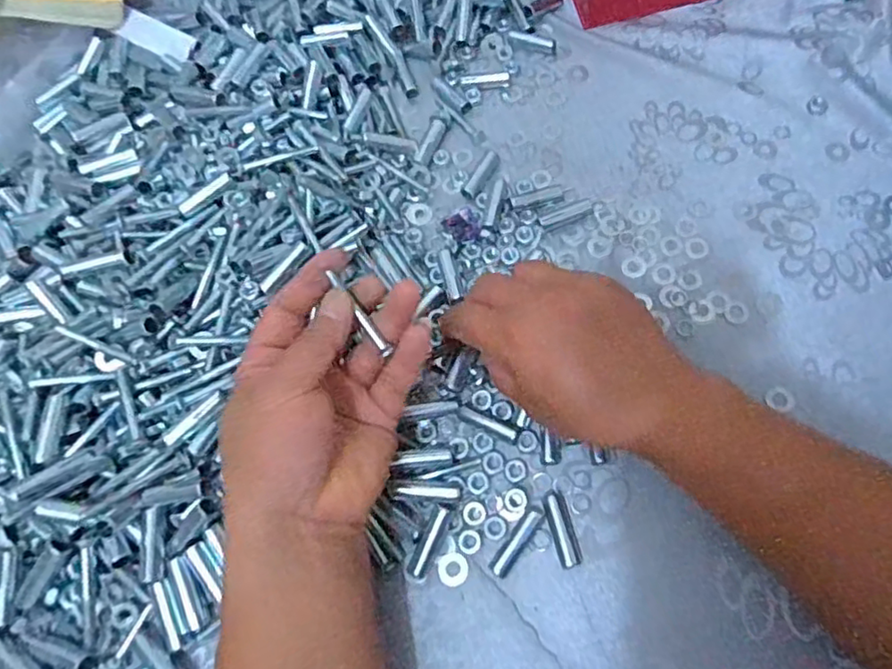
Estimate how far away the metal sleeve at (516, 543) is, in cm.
35.4
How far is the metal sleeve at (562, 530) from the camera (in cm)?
35.6
